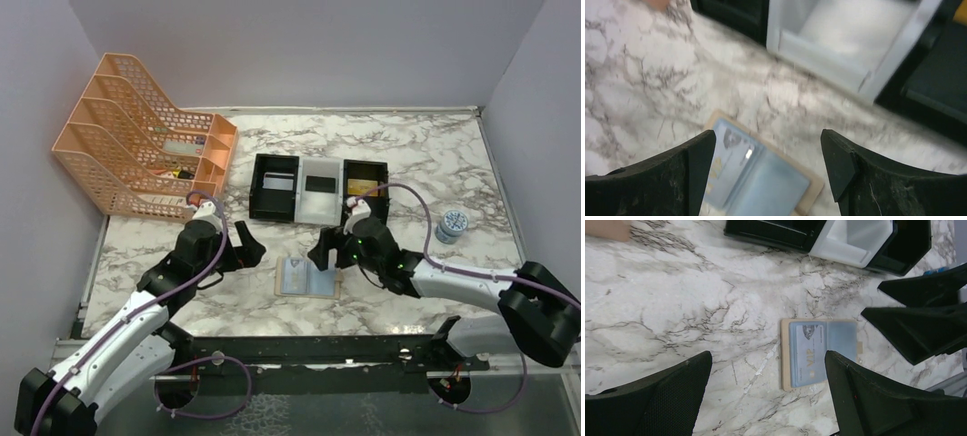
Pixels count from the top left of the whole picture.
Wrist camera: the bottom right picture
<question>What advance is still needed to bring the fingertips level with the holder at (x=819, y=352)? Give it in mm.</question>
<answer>88 mm</answer>
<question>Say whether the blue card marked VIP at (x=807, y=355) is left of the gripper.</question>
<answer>no</answer>
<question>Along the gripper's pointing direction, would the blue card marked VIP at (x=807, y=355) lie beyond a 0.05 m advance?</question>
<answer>yes</answer>
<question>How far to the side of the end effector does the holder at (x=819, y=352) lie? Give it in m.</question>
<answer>right by 0.074 m</answer>
